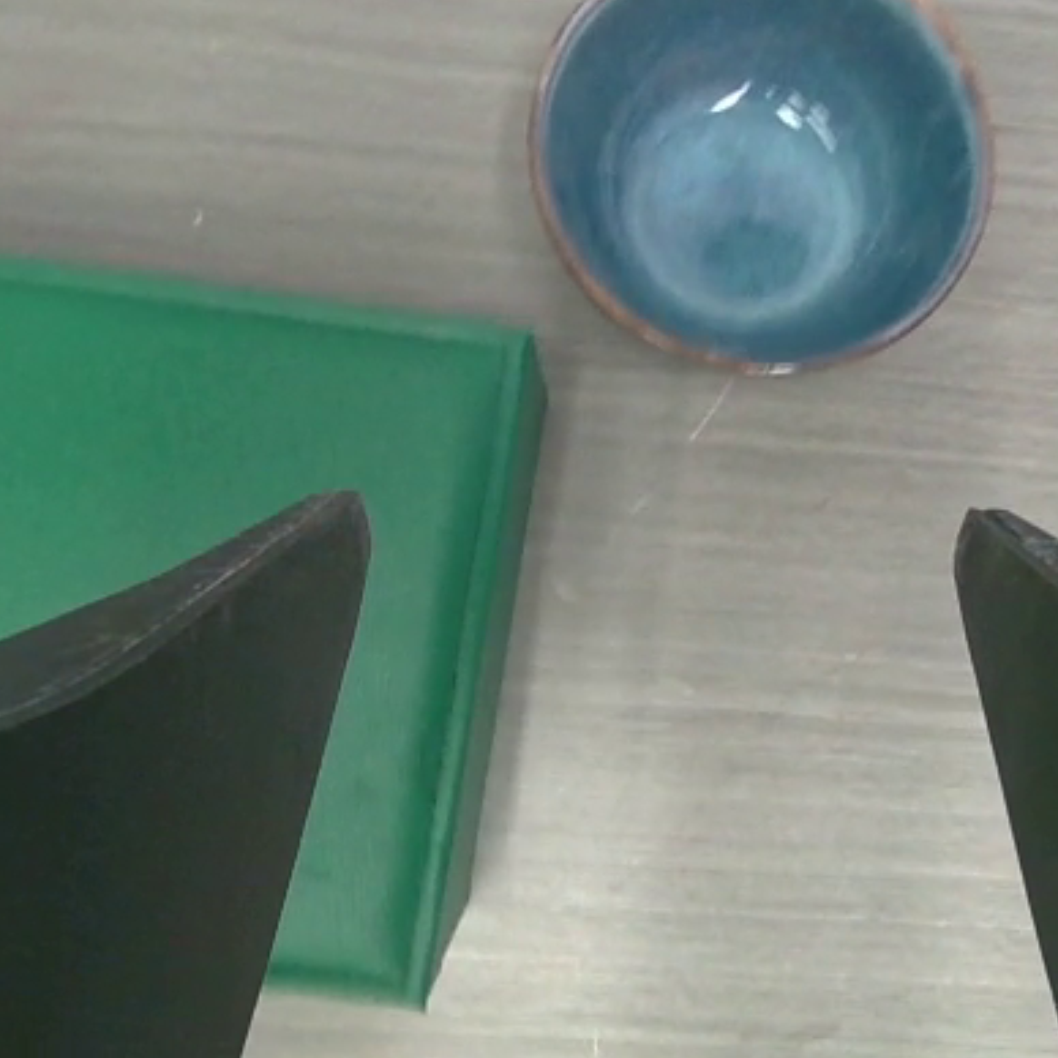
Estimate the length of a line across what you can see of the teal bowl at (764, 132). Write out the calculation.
Physical size ≈ 13.8 cm
Opposite edges: (547, 224), (974, 81)
Size in pixels = √((974 - 547)² + (224 - 81)²) = 450 px
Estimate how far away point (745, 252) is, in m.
0.374
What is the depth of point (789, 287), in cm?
37.3
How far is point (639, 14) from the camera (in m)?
0.336
